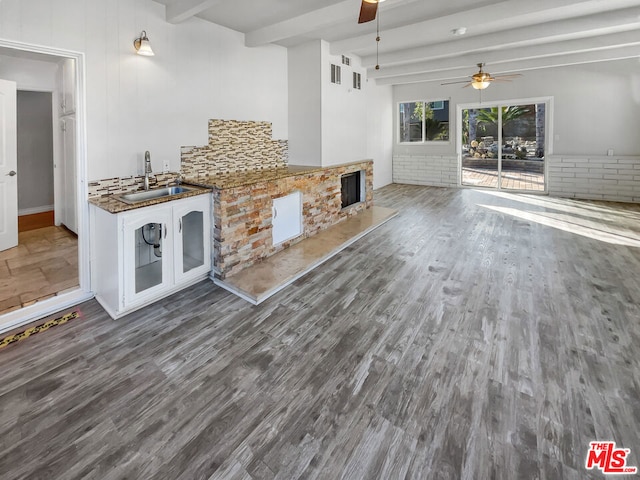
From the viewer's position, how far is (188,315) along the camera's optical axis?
9.78 ft

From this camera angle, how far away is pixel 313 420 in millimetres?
1866

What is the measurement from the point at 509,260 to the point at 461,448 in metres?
3.08

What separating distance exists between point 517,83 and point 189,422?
9.58 meters

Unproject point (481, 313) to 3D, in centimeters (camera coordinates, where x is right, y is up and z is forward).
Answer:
(137, -62, 297)

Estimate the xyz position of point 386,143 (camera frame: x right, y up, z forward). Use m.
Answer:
(1.87, 2.71, 9.85)

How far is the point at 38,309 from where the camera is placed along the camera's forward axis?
292 cm

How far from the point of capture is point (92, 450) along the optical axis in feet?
5.52

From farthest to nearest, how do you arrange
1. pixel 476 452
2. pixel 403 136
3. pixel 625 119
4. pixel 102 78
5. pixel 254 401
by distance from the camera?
pixel 403 136 > pixel 625 119 > pixel 102 78 > pixel 254 401 > pixel 476 452

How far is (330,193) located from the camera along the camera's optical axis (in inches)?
213

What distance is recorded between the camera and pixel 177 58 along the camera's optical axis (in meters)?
3.82

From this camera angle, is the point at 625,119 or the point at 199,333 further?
the point at 625,119

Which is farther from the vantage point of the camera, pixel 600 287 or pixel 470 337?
pixel 600 287

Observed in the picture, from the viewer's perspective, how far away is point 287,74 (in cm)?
555

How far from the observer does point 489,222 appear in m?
5.99

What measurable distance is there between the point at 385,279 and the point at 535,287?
4.77 feet

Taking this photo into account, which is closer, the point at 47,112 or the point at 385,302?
the point at 385,302

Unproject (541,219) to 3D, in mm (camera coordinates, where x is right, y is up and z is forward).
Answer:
(3889, 360, 6152)

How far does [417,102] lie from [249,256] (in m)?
7.89

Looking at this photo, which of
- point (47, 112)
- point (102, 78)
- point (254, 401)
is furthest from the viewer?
point (47, 112)

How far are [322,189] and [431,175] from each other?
567cm

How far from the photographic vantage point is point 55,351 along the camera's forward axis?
8.07 ft

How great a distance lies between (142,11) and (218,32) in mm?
1053
